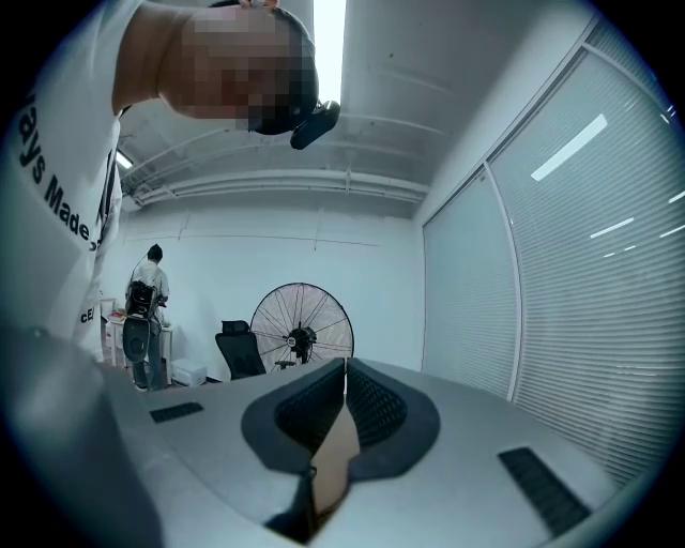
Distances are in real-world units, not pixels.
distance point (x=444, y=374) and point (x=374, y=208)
231 centimetres

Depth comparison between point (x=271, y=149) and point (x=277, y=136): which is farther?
point (x=271, y=149)

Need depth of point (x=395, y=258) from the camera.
218 centimetres

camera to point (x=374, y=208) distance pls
238 centimetres

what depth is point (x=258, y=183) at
188 centimetres

